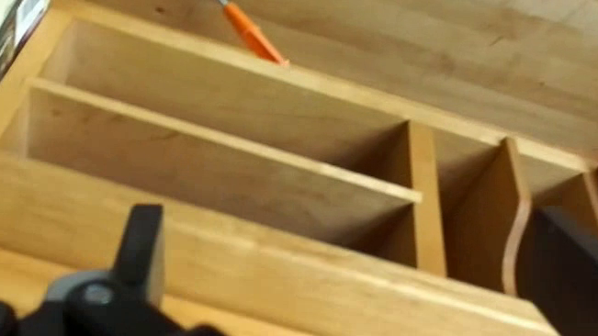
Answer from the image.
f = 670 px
- Any idea how far the spot at pixel column 543, row 52 is from the spot at pixel column 107, row 103? [mm]
- Just about 430mm.
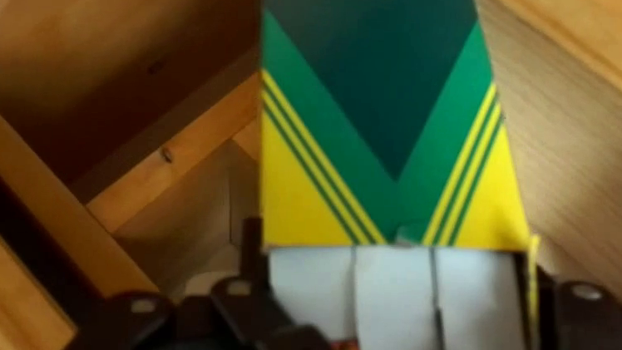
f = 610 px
- Any idea how far the spot at pixel column 269, row 217 is from the crayon box at column 384, row 110? [mm]
- Just about 36mm.
